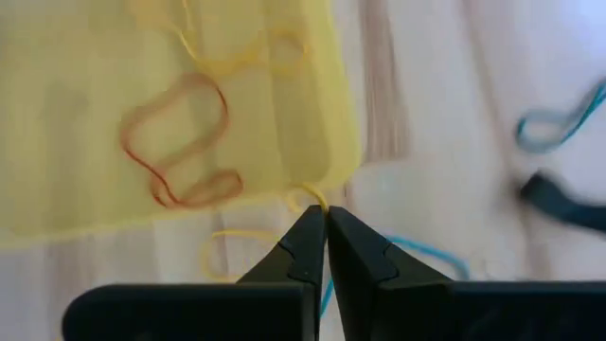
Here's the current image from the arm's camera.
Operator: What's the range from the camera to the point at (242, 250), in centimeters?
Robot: 20.3
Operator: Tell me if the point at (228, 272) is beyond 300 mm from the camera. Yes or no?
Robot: No
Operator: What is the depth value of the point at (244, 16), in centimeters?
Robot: 22.6
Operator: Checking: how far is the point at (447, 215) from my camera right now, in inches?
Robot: 7.7
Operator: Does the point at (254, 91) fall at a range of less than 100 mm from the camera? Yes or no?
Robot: No
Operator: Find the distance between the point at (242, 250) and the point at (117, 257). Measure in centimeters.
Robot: 8.7
